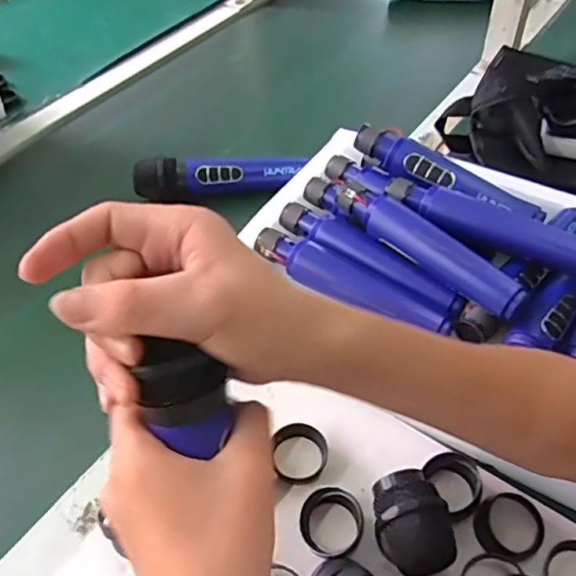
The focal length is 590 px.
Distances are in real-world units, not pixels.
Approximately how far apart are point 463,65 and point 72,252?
93.1cm

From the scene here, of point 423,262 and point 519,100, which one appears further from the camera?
point 519,100

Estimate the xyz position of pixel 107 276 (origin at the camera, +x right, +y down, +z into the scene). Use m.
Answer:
(-0.081, -0.005, 0.261)

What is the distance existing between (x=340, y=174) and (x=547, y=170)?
0.771ft

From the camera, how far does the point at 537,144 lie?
25.79 inches

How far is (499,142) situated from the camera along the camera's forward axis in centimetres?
66.8

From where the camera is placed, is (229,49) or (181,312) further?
(229,49)

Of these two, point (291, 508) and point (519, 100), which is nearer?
point (291, 508)

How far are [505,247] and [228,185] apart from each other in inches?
12.08

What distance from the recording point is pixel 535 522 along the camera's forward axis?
0.413 meters

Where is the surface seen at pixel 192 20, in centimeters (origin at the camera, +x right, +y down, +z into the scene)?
(-15.9, -44.6, 97.5)

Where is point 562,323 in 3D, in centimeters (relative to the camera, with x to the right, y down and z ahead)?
(21.9, 2.8, 46.9)

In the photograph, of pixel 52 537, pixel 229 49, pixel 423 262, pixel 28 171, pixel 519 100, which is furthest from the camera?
pixel 229 49

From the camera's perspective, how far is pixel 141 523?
0.246m

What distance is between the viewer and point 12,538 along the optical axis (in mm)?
468

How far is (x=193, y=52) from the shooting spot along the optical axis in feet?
2.928

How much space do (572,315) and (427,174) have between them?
0.184 meters

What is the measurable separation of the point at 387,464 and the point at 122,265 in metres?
0.278

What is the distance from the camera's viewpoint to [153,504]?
0.811ft

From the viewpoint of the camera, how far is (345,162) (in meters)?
0.619

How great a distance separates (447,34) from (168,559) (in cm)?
99.8

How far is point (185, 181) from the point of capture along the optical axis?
2.139ft

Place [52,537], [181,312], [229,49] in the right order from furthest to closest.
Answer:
[229,49]
[52,537]
[181,312]
